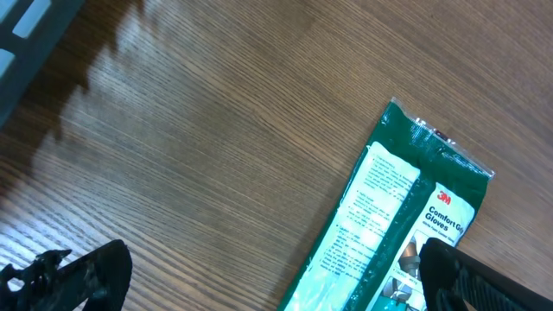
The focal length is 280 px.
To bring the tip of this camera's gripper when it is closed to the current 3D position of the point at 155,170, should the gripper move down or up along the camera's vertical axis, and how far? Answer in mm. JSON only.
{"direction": "up", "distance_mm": 23}

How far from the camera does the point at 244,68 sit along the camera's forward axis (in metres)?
0.227

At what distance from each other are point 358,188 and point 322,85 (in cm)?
9.3

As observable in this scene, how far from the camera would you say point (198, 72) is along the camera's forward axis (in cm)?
22.0

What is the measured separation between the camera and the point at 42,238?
20.1 centimetres

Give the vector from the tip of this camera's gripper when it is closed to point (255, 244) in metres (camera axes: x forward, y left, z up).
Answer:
(0.137, 0.018, -0.040)

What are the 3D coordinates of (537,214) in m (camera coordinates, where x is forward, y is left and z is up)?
(0.293, -0.274, -0.062)

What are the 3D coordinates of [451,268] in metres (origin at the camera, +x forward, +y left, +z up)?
(0.077, -0.048, -0.031)

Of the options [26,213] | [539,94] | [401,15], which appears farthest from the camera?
[539,94]

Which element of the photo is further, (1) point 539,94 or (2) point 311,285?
(1) point 539,94

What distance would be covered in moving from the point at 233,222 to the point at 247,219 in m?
0.011

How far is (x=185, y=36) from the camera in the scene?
0.217m

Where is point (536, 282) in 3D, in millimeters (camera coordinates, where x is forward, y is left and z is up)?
(296, -275, -135)

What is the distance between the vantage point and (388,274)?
24.5 cm

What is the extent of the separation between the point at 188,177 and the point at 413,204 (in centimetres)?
19.4

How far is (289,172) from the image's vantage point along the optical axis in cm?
23.7

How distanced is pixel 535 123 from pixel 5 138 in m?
0.469

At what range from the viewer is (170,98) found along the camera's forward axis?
21.6cm

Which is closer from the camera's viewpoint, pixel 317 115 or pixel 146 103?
pixel 146 103

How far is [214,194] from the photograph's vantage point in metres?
0.225

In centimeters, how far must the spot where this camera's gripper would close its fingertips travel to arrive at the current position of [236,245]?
14.4

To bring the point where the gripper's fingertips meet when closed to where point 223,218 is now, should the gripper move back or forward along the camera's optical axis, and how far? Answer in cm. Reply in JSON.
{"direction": "forward", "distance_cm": 13.1}

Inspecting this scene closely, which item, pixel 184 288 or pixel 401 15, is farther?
pixel 401 15

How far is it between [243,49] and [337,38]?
0.272 feet

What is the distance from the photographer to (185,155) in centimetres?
21.9

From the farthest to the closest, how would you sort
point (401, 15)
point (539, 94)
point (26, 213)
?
point (539, 94) → point (401, 15) → point (26, 213)

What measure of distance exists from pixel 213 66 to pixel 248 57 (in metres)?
0.029
